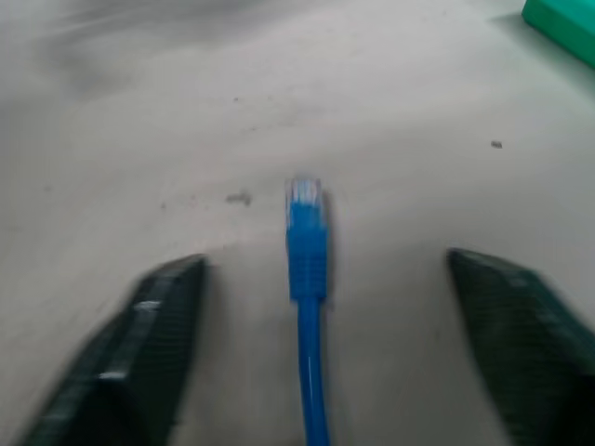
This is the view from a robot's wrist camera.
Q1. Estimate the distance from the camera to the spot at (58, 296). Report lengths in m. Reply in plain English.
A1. In camera coordinates, the spot at (58, 296) has a depth of 0.10 metres.

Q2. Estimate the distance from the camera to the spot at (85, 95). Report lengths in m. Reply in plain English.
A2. In camera coordinates, the spot at (85, 95) has a depth of 0.15 metres.

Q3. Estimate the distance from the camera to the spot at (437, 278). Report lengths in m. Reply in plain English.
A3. In camera coordinates, the spot at (437, 278) has a depth of 0.10 metres.

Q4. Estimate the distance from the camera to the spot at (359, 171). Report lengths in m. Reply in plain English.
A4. In camera coordinates, the spot at (359, 171) has a depth of 0.12 metres.

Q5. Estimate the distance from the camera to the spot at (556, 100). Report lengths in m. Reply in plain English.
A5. In camera coordinates, the spot at (556, 100) has a depth of 0.14 metres.

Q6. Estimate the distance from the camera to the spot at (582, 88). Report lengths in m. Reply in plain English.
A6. In camera coordinates, the spot at (582, 88) has a depth of 0.14 metres.

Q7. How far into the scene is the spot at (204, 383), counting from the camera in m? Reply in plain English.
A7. The spot at (204, 383) lies at roughly 0.09 metres from the camera.

